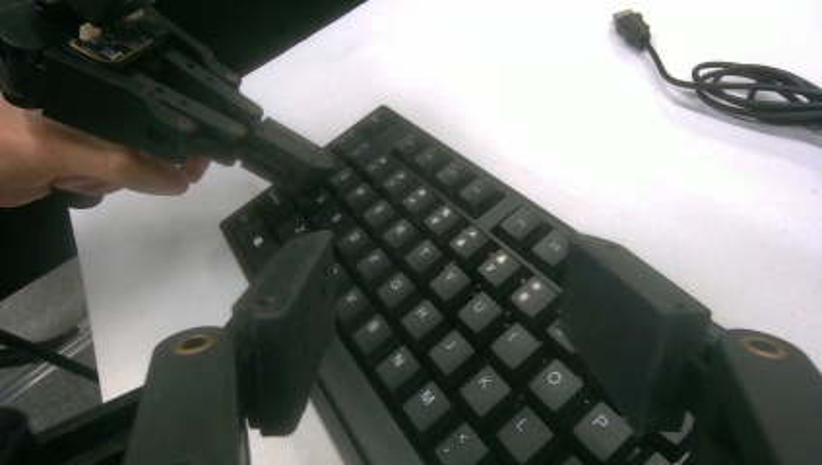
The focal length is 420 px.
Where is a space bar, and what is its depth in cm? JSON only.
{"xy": [373, 433], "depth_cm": 15.1}
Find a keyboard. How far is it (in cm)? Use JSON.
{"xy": [458, 382], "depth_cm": 15.4}
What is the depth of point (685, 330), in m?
0.067
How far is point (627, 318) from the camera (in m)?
0.077
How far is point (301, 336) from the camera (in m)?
0.076
